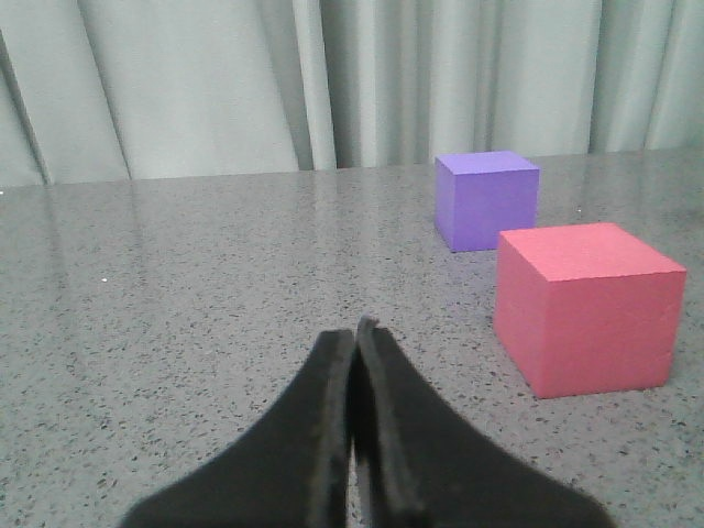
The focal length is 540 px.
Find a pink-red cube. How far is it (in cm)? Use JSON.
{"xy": [590, 297], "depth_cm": 22.4}
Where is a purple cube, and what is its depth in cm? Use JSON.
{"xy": [485, 189], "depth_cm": 38.0}
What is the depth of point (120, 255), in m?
0.424
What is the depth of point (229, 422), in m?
0.236
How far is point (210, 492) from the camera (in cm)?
6.0
